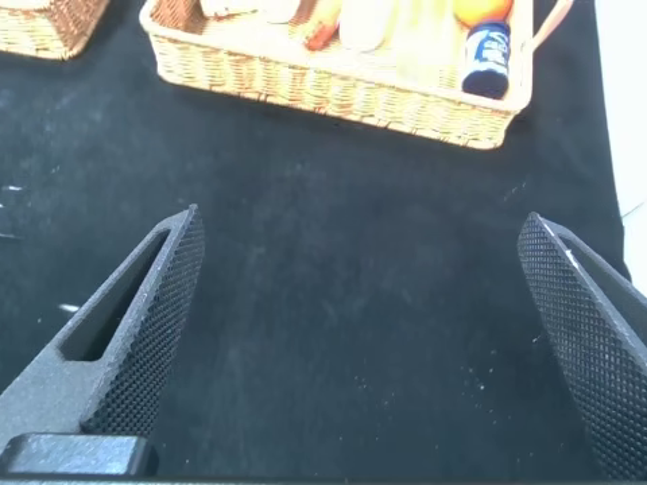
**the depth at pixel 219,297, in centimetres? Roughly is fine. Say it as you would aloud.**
thirty-nine centimetres

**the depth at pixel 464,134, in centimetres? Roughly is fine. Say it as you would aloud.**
forty-seven centimetres

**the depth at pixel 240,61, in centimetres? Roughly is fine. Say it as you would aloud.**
forty-four centimetres

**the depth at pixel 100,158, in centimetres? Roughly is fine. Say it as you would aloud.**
forty-four centimetres

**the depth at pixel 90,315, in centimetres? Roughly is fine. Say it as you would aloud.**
nine centimetres

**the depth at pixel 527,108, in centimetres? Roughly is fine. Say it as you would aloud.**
fifty centimetres

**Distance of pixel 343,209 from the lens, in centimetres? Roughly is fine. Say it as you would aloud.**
forty-three centimetres

